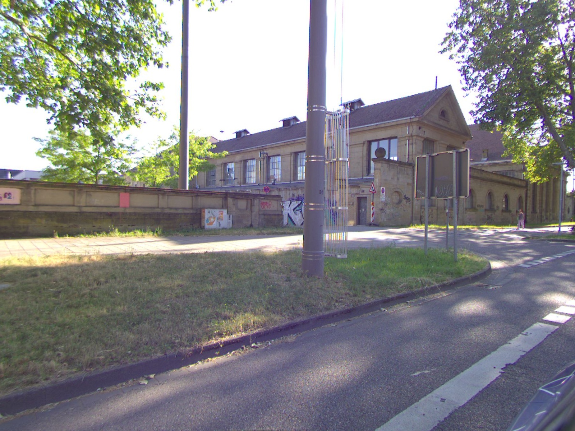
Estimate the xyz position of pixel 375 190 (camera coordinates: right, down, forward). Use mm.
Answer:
(5915, -1666, 24639)

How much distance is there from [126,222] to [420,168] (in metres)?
10.3

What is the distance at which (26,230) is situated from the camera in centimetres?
1079

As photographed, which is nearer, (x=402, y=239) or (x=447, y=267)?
(x=447, y=267)

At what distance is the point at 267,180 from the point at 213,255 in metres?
31.9

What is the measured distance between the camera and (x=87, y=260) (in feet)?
23.4

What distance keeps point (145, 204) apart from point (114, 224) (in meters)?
1.42

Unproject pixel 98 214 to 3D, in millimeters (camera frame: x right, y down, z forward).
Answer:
(-6717, -26, 12265)

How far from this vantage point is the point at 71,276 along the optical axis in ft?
19.4

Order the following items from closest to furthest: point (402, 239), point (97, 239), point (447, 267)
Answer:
1. point (447, 267)
2. point (97, 239)
3. point (402, 239)

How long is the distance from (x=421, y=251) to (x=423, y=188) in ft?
5.83

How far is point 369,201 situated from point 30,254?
2150 cm

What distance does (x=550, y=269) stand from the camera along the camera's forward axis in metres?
9.62

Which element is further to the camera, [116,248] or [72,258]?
[116,248]

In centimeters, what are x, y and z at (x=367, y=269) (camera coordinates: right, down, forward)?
(165, 108, 755)

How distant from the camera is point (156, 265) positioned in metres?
7.20

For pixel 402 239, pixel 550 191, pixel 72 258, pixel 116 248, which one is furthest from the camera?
pixel 550 191

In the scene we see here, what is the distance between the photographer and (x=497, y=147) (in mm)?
52588

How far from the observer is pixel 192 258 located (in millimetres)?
8006

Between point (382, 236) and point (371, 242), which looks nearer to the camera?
point (371, 242)

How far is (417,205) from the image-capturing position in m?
27.6

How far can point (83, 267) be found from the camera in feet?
21.4

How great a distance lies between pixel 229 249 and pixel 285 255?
1.77 meters
